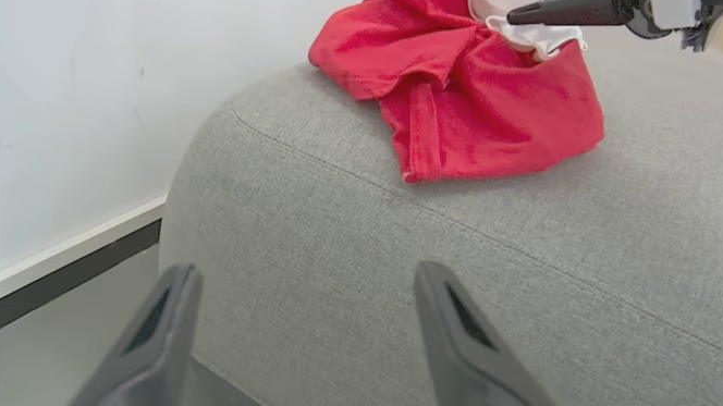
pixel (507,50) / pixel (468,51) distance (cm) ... 3
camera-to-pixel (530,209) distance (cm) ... 34
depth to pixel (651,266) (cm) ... 32
